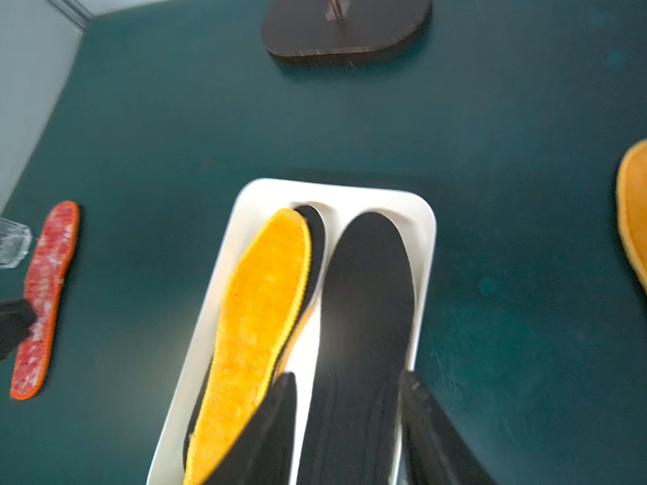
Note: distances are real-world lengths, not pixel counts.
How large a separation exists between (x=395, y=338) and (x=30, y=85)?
0.756 metres

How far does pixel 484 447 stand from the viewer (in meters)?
0.190

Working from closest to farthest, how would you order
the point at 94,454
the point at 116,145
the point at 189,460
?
the point at 189,460
the point at 94,454
the point at 116,145

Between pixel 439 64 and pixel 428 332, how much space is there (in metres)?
0.265

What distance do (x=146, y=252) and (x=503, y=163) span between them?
0.411 metres

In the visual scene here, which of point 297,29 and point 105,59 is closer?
point 297,29

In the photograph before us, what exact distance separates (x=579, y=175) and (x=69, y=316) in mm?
575

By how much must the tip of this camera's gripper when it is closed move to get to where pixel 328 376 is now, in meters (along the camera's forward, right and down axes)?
(0.124, -0.005, 0.051)

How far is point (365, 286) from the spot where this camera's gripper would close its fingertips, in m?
0.137

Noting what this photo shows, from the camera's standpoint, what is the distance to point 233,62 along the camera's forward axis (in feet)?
1.339

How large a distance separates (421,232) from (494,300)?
0.076 meters

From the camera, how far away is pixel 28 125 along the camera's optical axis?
0.530m

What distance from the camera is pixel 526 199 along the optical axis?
0.740 ft

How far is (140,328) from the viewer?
0.321 meters

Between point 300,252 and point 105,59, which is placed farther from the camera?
point 105,59

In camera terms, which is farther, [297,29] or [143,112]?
[143,112]

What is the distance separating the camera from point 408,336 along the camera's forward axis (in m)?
0.206

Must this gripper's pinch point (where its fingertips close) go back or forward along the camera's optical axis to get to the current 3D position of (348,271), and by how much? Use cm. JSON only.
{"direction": "forward", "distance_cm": 14.3}

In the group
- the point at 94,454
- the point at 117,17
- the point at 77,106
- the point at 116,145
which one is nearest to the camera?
the point at 94,454

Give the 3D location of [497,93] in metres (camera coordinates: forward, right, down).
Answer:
(0.261, 0.175, -0.139)

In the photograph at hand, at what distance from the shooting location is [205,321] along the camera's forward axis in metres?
0.260

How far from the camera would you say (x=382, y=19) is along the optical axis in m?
0.312

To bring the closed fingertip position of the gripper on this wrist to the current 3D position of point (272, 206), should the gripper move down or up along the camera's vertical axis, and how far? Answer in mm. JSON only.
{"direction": "up", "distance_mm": 86}

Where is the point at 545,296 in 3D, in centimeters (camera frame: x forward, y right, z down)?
(20.3, 17.2, 3.9)

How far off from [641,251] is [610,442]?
0.407 feet

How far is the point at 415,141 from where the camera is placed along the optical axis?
0.275 metres

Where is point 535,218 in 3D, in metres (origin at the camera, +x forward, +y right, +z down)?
(0.219, 0.179, -0.019)
